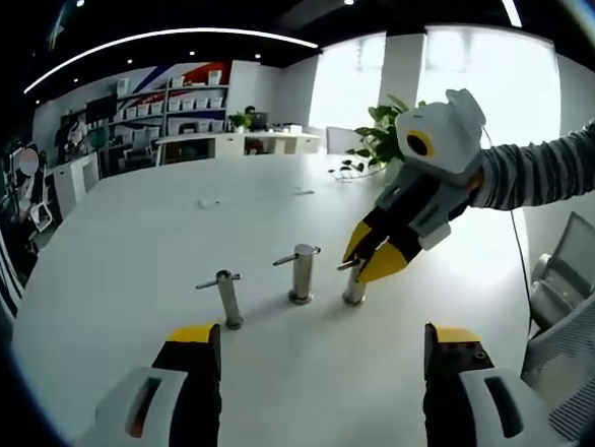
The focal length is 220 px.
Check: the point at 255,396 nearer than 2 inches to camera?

nope

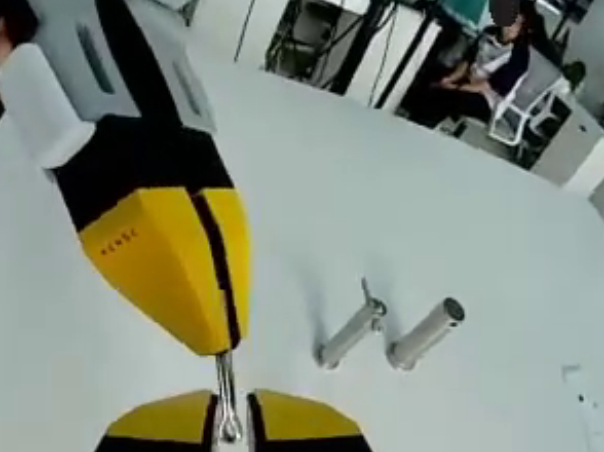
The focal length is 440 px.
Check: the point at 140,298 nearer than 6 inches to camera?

yep

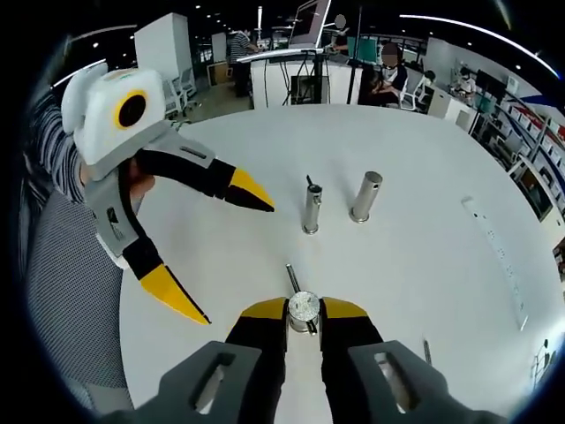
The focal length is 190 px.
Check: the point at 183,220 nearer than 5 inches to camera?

nope

